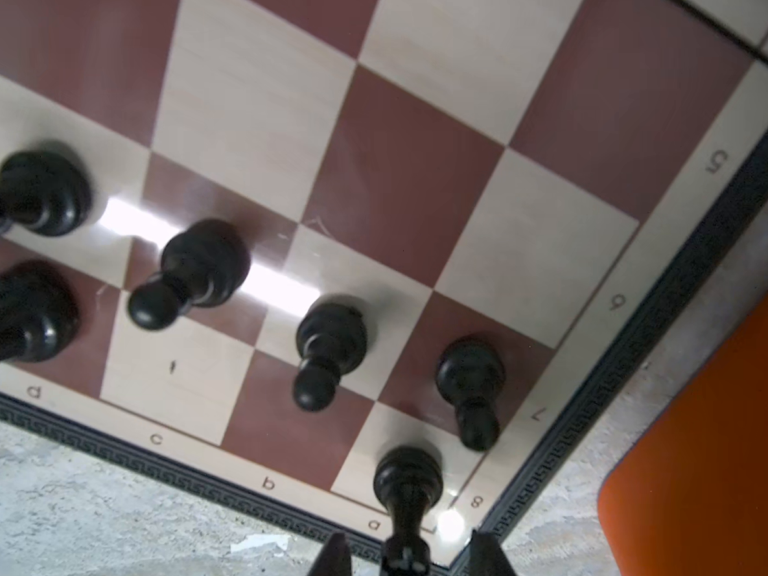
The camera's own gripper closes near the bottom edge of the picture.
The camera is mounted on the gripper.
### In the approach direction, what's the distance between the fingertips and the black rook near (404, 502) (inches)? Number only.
0.4

